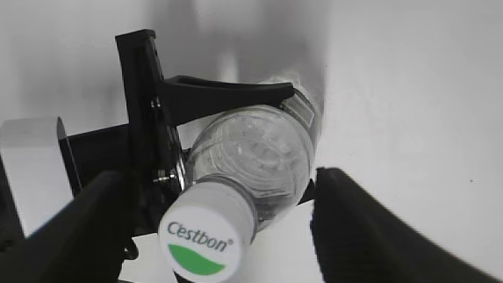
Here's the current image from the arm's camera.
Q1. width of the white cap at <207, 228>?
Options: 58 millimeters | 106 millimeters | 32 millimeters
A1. 32 millimeters

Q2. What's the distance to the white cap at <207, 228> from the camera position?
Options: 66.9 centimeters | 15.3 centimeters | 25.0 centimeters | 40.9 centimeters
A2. 15.3 centimeters

